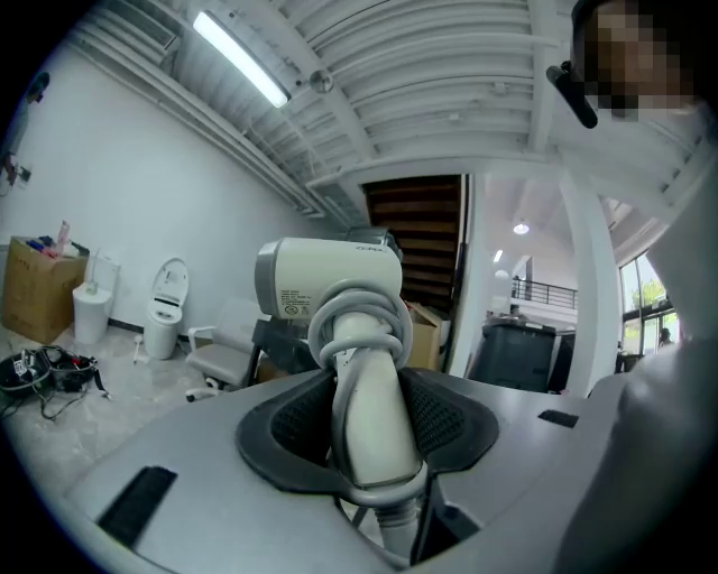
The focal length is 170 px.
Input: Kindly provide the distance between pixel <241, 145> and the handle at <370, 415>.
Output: 2.649 metres
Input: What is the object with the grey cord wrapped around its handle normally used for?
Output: It is a hair dryer, used for drying hair with blown air.
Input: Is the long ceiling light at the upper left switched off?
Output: No, it is lit.
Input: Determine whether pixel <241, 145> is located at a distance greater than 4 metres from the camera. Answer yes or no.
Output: No
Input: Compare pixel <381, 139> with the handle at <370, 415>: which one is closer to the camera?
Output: The handle at <370, 415>
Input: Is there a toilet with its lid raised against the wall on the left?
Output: Yes, there is.
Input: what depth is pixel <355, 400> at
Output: 0.088 metres
